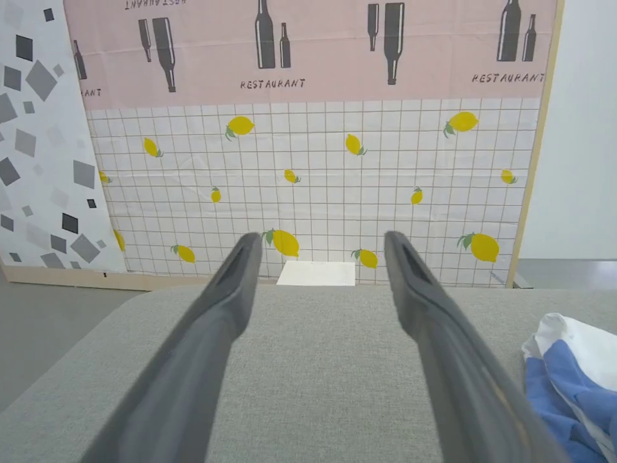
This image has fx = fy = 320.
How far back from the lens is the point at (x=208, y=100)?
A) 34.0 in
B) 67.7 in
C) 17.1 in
A
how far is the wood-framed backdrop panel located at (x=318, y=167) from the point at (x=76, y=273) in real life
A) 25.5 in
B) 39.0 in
B
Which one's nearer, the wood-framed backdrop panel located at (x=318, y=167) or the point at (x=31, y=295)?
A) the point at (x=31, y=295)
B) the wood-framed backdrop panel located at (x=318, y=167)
B
